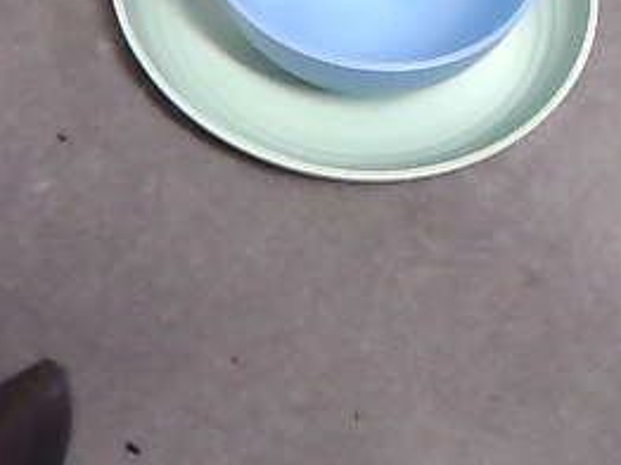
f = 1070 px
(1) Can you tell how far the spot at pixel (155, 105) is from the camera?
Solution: ~0.432 m
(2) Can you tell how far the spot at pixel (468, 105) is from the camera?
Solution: ~0.433 m
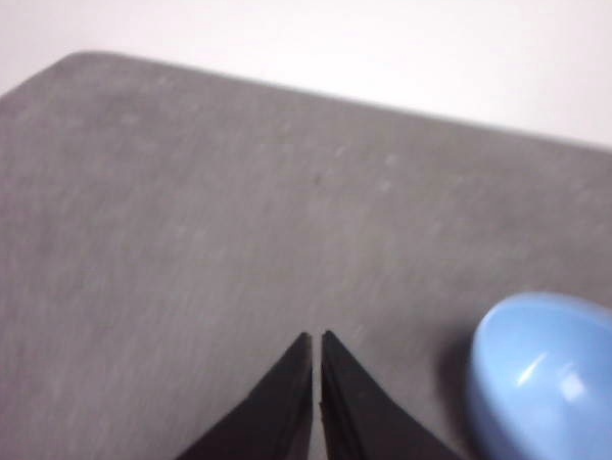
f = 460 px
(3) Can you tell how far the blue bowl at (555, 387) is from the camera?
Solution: ~0.294 m
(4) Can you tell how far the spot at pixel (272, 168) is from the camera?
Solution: ~0.497 m
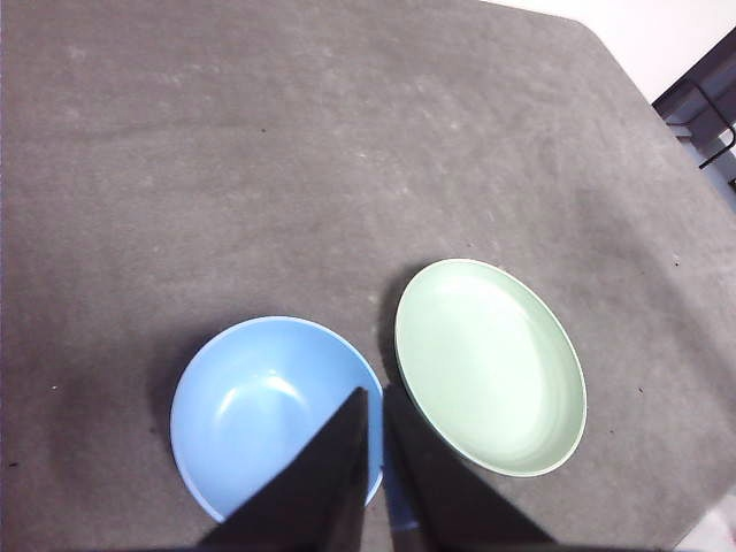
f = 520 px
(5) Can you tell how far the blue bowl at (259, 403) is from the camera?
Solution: ~0.365 m
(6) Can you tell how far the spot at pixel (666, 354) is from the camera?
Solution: ~0.618 m
